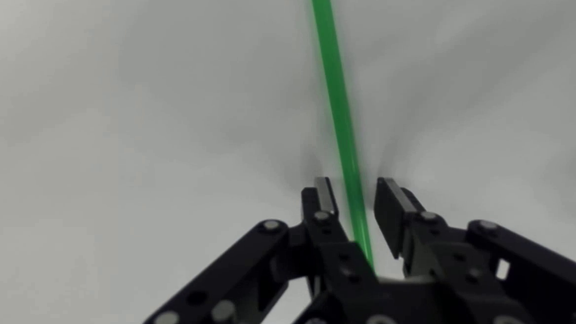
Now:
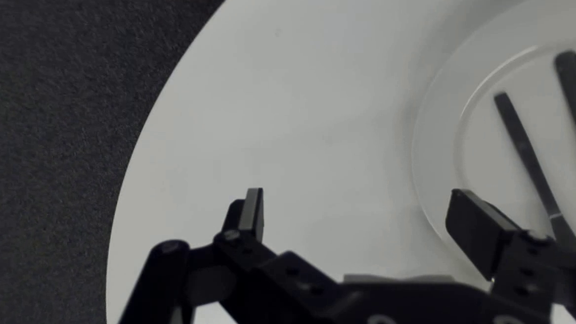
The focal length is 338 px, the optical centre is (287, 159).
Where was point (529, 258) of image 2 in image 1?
on the gripper
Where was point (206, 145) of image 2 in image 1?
out of view
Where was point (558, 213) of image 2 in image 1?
out of view
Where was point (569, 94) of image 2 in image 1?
out of view
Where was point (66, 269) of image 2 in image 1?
out of view
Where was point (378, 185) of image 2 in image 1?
out of view
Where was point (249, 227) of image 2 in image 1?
on the gripper
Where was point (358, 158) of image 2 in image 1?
out of view
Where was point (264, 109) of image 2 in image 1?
out of view
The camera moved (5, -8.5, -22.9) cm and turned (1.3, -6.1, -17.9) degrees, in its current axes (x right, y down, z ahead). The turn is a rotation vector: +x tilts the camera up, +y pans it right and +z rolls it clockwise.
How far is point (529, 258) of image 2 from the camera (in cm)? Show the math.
Match in image 1: it moves with the camera, so can't triangulate
Estimated depth ≈ 10.0 cm
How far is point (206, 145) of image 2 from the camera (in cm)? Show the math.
Match in image 1: out of view, so can't triangulate
Estimated depth ≈ 39.0 cm
